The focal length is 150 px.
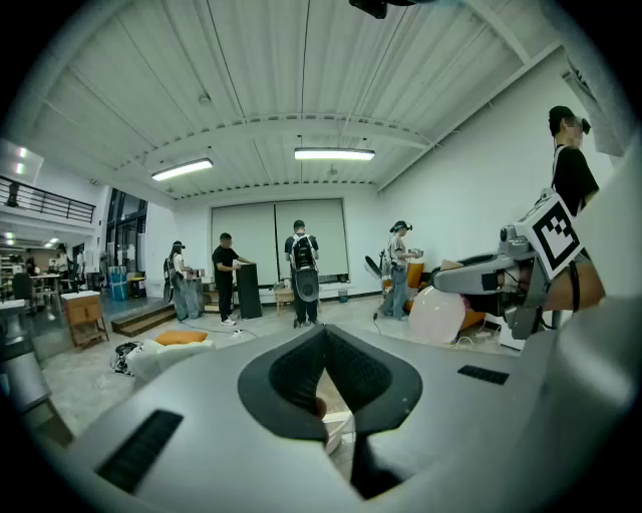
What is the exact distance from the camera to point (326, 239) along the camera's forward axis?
3.934 meters

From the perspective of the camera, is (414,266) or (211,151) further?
(414,266)

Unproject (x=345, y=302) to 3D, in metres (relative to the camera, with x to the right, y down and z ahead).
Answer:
(0.584, 1.170, 3.477)

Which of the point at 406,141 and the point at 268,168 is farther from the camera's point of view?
the point at 268,168

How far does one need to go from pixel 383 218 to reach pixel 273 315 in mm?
3639

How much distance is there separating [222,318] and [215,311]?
30.68 inches

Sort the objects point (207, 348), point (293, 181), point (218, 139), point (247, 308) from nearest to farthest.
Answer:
1. point (207, 348)
2. point (218, 139)
3. point (247, 308)
4. point (293, 181)

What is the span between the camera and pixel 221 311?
2.463 m

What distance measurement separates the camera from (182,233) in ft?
10.592

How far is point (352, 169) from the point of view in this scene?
313.6cm

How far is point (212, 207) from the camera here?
11.398 feet

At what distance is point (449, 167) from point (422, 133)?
28.43 inches

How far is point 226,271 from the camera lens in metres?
2.408

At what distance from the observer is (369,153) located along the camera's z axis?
6.458 feet

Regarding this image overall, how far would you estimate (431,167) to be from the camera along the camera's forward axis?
2.098 meters

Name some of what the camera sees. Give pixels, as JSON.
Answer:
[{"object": "pink container", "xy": [436, 312]}]

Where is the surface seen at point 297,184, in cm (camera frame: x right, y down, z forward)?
(-60.6, -175.7, 364.4)

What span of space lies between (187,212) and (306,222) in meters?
3.351
